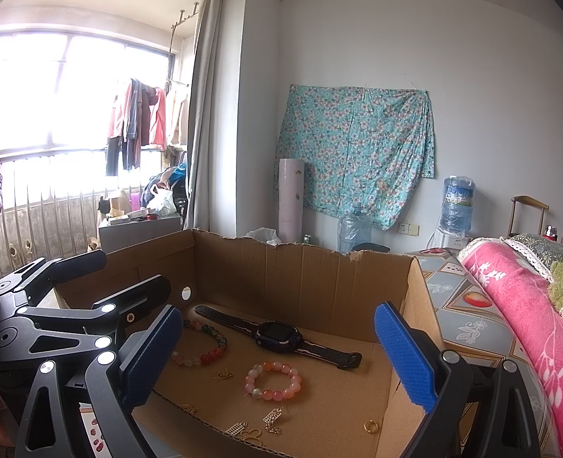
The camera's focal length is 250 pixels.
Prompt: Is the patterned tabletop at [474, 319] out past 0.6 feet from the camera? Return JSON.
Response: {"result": true}

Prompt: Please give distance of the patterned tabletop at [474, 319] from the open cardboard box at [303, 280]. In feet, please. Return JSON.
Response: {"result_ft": 1.0}

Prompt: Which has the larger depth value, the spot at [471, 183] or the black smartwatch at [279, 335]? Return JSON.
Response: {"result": "spot at [471, 183]"}

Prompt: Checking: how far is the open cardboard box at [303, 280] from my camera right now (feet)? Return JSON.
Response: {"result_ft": 1.1}

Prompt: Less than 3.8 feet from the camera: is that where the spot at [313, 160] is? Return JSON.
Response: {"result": false}

